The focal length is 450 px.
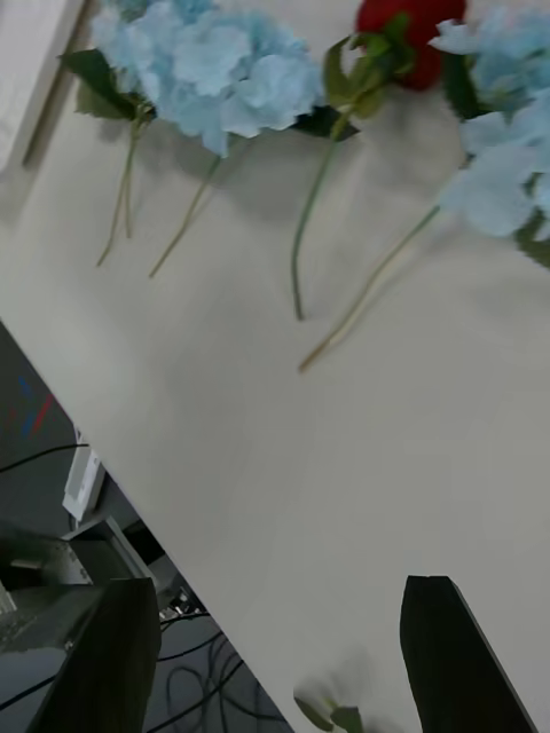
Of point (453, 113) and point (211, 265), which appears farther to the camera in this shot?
point (211, 265)

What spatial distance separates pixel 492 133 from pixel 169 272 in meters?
0.352

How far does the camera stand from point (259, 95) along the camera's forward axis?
0.377 m

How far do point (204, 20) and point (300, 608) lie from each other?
53.6cm

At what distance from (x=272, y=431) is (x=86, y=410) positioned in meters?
0.291

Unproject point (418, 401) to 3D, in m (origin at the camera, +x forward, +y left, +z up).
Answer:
(0.364, -0.121, -0.027)

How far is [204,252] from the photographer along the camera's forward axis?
1.608ft

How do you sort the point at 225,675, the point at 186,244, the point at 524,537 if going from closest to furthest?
the point at 524,537 → the point at 186,244 → the point at 225,675

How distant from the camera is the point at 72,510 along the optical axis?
5.589 feet

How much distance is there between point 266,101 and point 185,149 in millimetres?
165

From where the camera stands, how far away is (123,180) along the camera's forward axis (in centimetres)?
56.7

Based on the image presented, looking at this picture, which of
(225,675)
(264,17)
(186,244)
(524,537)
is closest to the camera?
(524,537)

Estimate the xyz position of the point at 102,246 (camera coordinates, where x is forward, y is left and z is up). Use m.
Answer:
(0.585, 0.217, 0.158)

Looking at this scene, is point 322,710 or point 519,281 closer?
point 519,281

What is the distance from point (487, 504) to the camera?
335mm

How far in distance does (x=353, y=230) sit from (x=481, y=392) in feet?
0.572

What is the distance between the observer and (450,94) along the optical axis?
0.316 m

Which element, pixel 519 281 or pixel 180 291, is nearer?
pixel 519 281

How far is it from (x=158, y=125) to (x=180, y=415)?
346 millimetres

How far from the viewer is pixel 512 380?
1.075ft

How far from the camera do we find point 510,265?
0.330 m

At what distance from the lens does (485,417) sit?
33.7cm

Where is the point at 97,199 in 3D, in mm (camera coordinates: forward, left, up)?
(593, 227, 223)
